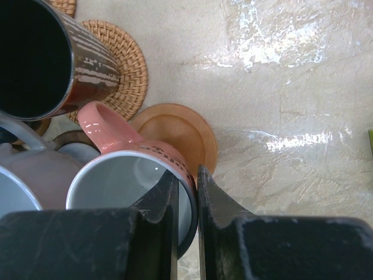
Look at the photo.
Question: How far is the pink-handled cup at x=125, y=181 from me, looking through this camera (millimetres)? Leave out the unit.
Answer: 160

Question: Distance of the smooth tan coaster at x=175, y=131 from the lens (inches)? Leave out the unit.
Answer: 8.2

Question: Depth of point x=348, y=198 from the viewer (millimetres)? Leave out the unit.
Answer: 200

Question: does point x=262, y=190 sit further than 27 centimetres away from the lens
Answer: No.

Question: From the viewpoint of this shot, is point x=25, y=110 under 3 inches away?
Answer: No.

